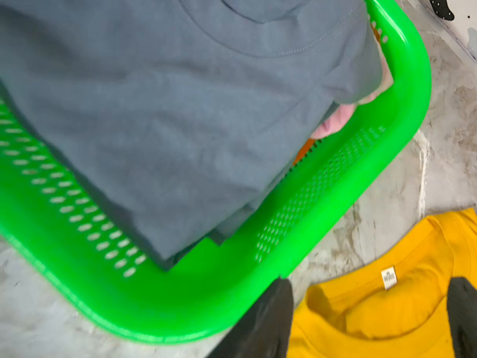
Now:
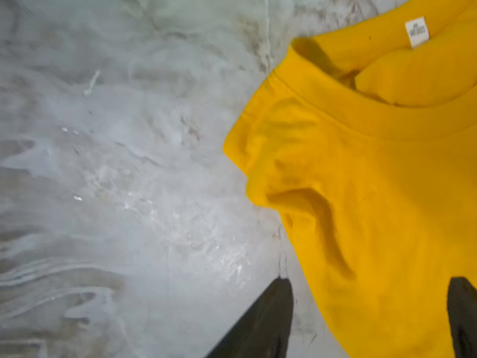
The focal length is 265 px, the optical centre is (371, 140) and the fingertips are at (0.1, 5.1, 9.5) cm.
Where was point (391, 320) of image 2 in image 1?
out of view
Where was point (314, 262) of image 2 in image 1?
out of view
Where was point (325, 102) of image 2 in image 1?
[325, 345]
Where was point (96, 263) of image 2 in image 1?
out of view
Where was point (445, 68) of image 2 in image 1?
[407, 308]
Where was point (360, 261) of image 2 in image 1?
out of view
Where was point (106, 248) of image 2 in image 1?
out of view
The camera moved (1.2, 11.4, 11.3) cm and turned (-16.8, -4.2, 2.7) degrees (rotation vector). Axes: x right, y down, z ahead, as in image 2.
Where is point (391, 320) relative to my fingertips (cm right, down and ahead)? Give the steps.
Match in image 1: out of view, so can't triangulate
Depth ≈ 19.0 cm
Right of the camera ≈ 1.4 cm
Down from the camera ≈ 12.0 cm
Offset = (right, down, depth) - fingertips = (1.4, 12.0, 19.0) - (0.1, 5.1, 9.5) = (1.3, 6.9, 9.5) cm
If I closed now, would that point be between the fingertips? no
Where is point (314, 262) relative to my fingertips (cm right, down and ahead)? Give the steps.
Match in image 1: out of view, so can't triangulate
Depth ≈ 16.6 cm
Right of the camera ≈ -3.6 cm
Down from the camera ≈ 7.2 cm
Offset = (right, down, depth) - fingertips = (-3.6, 7.2, 16.6) - (0.1, 5.1, 9.5) = (-3.7, 2.1, 7.1) cm
If I closed now, would that point be between the fingertips? no
